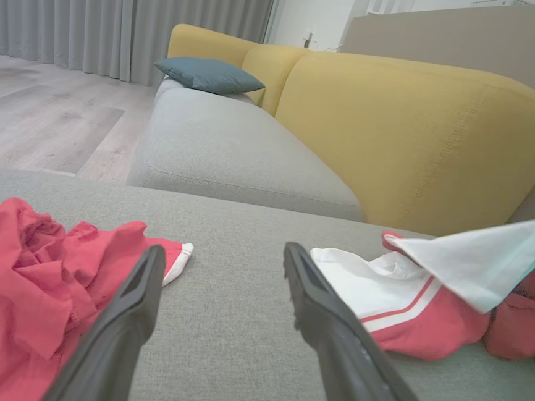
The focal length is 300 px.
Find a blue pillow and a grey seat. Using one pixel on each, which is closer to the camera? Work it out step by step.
Blue pillow: at (210, 75), depth ≈ 156.8 cm
Grey seat: at (226, 375), depth ≈ 21.4 cm
Depths: 21.4 < 156.8
Answer: grey seat
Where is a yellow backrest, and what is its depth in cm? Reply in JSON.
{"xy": [432, 134], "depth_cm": 62.1}
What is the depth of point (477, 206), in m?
0.66
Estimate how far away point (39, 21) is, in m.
2.97
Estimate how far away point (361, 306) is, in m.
0.28
